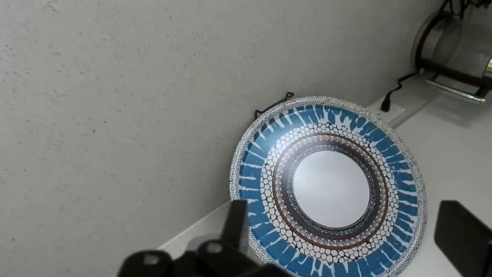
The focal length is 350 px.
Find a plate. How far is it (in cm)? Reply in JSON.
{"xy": [326, 178], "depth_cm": 75.6}
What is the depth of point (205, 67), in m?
0.60
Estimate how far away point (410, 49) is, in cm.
102.4
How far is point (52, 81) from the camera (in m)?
0.47
